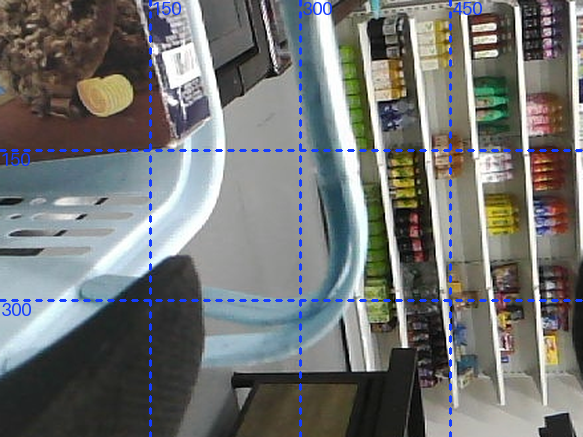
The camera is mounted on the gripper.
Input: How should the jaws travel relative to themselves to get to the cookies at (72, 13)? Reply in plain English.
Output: It needs 0.125 m left, 0.018 m up and 0.166 m forward.
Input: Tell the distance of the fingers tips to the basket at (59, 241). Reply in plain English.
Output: Looks like 0.190 m.
